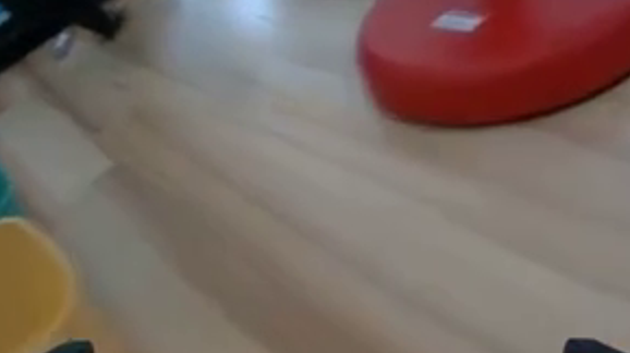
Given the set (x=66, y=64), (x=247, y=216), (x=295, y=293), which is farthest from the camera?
(x=66, y=64)

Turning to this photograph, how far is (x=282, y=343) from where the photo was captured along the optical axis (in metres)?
0.261

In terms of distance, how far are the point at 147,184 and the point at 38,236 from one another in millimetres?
129

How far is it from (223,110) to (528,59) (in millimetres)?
187

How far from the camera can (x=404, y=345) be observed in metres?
0.240

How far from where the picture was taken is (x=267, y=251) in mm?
306

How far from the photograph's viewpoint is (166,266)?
32.4 centimetres

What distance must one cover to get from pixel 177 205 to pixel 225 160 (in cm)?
3.7

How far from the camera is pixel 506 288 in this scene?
244 mm

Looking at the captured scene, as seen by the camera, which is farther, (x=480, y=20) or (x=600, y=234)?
(x=480, y=20)

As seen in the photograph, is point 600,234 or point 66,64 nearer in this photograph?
point 600,234

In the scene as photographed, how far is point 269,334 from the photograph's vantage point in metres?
0.267

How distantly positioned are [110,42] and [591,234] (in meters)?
0.453

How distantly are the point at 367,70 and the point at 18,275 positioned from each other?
0.190 metres

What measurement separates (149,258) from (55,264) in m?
0.077

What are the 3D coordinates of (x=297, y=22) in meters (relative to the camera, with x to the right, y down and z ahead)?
(-0.013, -0.100, 0.480)

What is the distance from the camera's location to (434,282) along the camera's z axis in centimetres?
25.8

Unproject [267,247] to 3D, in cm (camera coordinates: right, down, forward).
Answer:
(-2.1, 3.1, 30.9)

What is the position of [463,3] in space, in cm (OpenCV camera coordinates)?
(6.9, -8.1, 35.1)

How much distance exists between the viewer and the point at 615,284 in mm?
231

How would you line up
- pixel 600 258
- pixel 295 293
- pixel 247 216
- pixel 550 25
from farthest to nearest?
pixel 247 216 → pixel 550 25 → pixel 295 293 → pixel 600 258

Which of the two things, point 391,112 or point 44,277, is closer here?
point 44,277

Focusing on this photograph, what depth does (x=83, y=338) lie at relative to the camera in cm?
22.9
